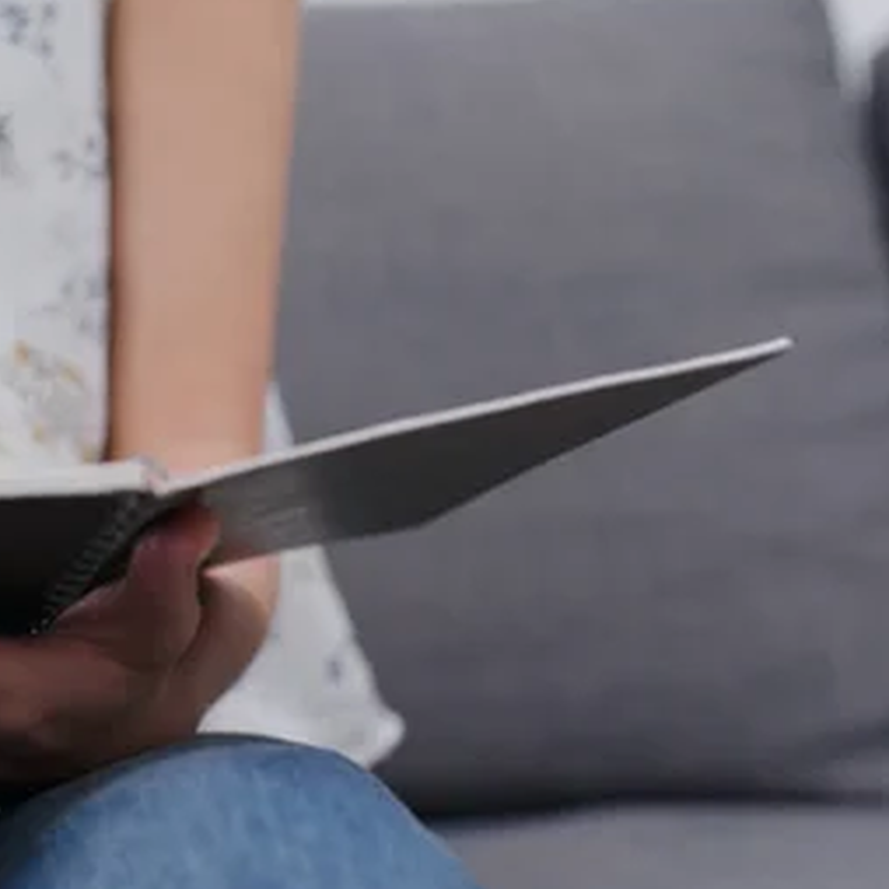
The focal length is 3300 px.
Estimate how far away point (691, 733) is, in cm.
151.1
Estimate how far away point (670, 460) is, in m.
1.538
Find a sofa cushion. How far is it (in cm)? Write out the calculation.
Pixel: (680, 509)
Endpoints: (505, 5), (750, 789)
Span in the image = sqrt((750 - 505)**2 + (789 - 5)**2) = 821 px
Actual span ~ 38.7 cm
Distance from the camera = focal length * actual span / span in the image = 3300 * 38.7 / 821 = 155.6 cm
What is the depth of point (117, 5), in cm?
125.6
